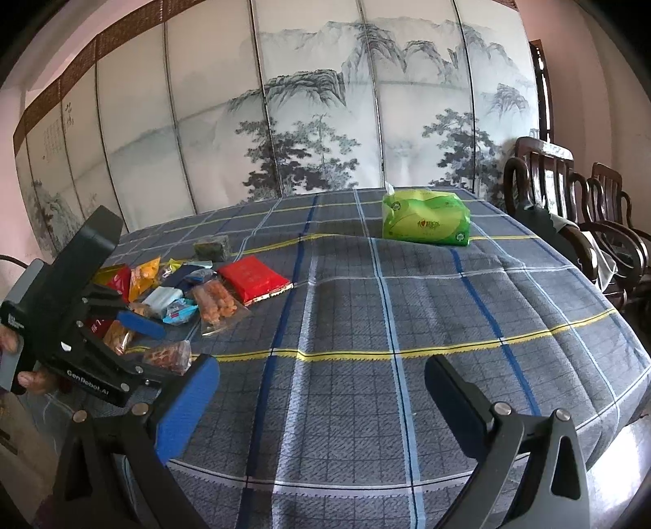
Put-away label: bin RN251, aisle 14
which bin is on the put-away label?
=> RN251
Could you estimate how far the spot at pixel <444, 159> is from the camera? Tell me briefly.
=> Around 100.3 cm.
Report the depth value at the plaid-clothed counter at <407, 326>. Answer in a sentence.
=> It's roughly 22.2 cm from the lens.
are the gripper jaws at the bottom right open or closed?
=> They're open.
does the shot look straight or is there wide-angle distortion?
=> strong wide-angle distortion
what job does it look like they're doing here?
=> Looks like someone is using hand-held grippers to pick up or sort packaged snacks on a table.
